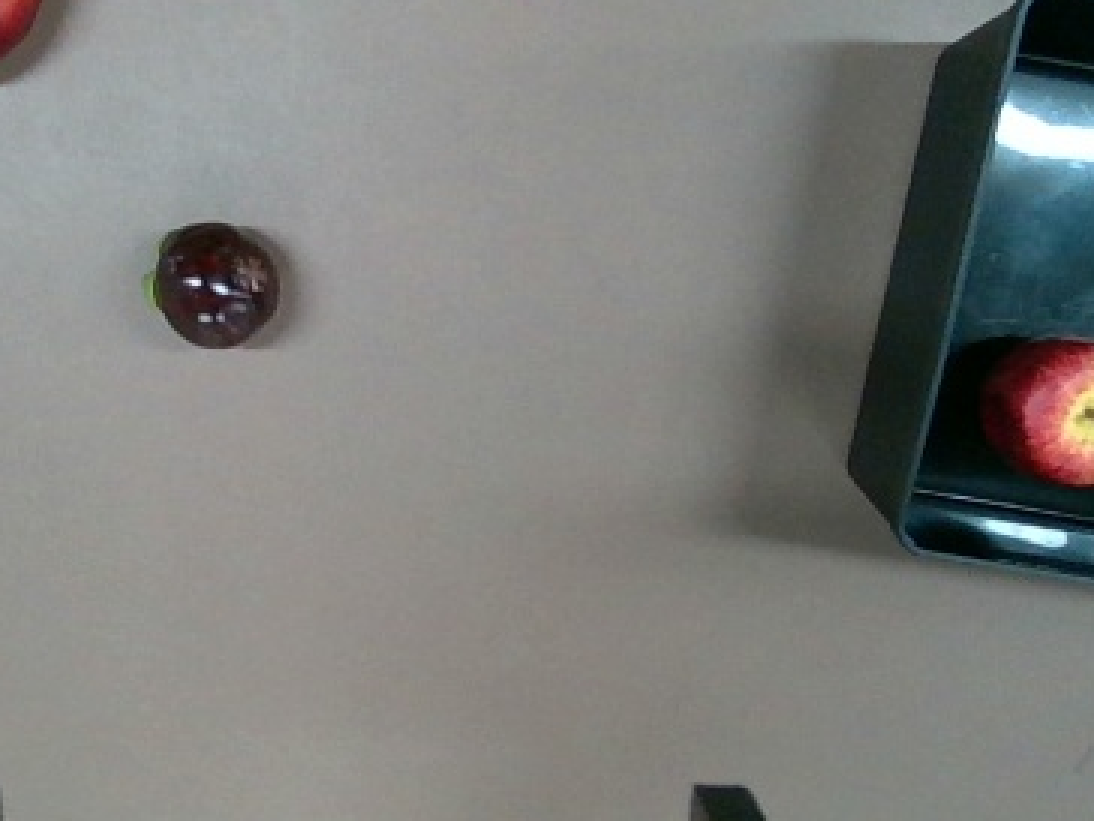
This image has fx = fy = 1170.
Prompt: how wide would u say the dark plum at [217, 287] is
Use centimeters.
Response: 6 cm.

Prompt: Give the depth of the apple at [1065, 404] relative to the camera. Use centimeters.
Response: 52 cm.

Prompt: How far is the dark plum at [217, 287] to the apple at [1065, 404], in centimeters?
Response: 39 cm.

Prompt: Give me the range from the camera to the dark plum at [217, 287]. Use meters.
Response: 0.55 m.

